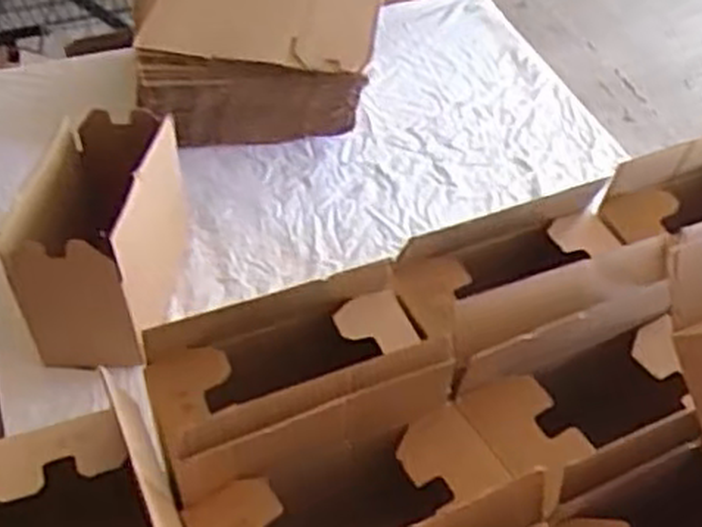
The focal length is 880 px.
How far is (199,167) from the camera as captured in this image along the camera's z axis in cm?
122.1

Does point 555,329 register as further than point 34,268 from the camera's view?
No

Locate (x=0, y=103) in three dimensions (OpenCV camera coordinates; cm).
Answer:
(-56.2, -25.6, 142.6)

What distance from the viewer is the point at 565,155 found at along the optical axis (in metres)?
1.24

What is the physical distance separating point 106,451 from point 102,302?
24.5 centimetres

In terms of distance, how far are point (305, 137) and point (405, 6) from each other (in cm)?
43.5

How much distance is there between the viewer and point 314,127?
1252 millimetres

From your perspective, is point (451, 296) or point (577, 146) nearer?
point (451, 296)

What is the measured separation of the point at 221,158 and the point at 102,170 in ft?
0.81

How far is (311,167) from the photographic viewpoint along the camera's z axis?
1.20 metres

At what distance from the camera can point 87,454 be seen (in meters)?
0.67

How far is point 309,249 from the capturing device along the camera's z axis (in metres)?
1.09

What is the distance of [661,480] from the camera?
62.5 cm

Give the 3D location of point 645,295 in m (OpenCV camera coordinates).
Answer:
(0.260, 0.028, 0.770)

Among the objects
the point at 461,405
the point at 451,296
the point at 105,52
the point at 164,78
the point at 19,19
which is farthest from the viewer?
the point at 19,19

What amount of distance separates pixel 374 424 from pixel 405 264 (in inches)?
6.79

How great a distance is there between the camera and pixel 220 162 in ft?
3.98

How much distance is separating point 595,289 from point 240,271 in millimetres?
469

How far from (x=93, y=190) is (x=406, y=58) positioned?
644 mm

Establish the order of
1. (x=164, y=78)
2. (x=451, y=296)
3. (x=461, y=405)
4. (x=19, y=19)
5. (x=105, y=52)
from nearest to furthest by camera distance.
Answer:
(x=461, y=405), (x=451, y=296), (x=164, y=78), (x=105, y=52), (x=19, y=19)

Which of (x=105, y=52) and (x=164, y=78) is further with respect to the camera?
(x=105, y=52)

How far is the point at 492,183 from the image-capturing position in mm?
1189

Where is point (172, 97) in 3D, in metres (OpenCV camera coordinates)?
(-0.235, -0.219, 1.170)
